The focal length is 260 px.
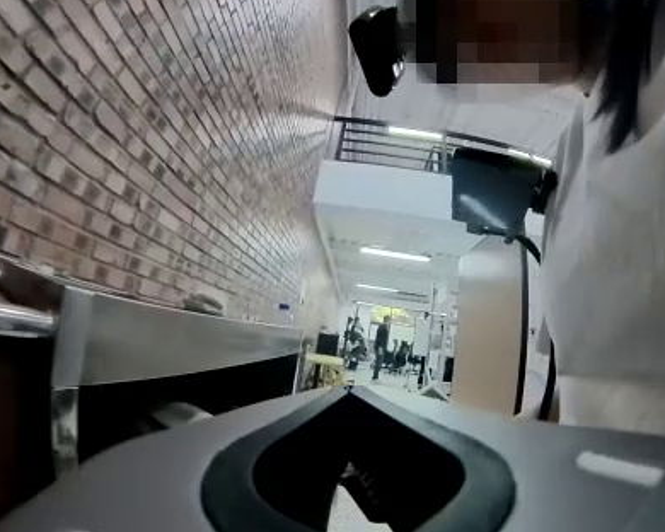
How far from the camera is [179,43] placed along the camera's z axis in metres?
0.584

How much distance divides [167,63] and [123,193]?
417 millimetres

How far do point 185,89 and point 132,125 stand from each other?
253 millimetres

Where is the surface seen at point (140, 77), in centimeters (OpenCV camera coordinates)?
(-52.5, -50.6, 50.8)

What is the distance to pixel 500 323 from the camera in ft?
4.241

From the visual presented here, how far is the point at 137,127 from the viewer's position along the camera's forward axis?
560 millimetres

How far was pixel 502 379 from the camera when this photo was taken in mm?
1126

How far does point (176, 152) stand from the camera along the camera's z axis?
0.739 m

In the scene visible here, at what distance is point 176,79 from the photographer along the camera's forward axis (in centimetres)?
63.2

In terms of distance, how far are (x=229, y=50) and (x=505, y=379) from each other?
6.456 ft

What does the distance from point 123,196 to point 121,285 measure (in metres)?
0.251

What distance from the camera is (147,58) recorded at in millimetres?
502

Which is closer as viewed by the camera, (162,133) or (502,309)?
(162,133)

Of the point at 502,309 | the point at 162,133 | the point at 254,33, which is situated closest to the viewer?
the point at 162,133

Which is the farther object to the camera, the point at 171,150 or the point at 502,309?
the point at 502,309

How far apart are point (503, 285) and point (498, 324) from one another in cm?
23.3

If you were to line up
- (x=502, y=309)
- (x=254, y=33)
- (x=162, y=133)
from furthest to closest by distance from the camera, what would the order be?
1. (x=502, y=309)
2. (x=254, y=33)
3. (x=162, y=133)

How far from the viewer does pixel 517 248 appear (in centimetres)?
123.9

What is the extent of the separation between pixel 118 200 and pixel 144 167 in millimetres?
127

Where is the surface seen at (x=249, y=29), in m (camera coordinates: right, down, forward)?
(-0.380, -1.055, 0.877)

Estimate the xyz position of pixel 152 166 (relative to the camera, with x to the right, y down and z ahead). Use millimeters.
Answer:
(-542, -296, 655)

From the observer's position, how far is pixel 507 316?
4.027 feet
